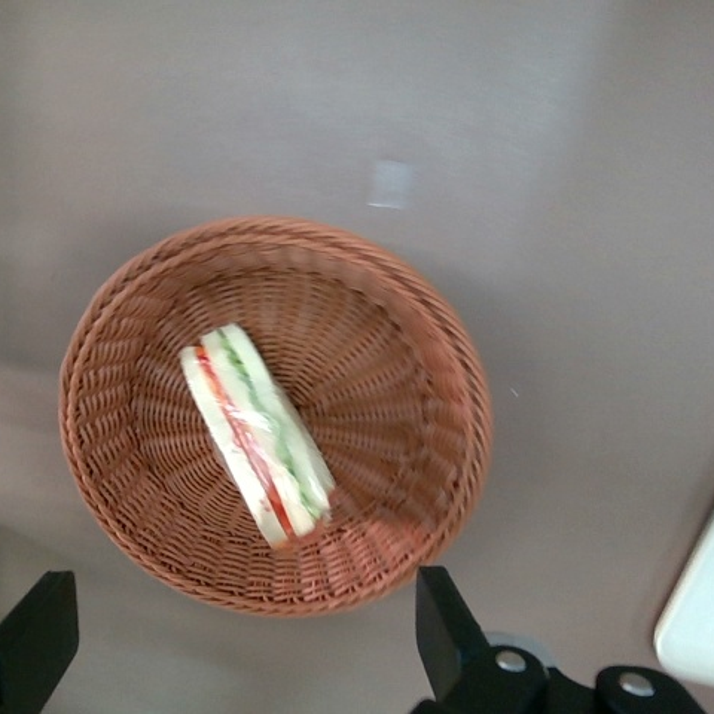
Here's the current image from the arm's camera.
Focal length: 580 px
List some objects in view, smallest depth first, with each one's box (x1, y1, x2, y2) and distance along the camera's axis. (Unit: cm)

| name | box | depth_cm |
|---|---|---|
| wrapped sandwich | [180, 324, 335, 547] | 34.1 |
| brown wicker basket | [60, 217, 491, 616] | 42.1 |

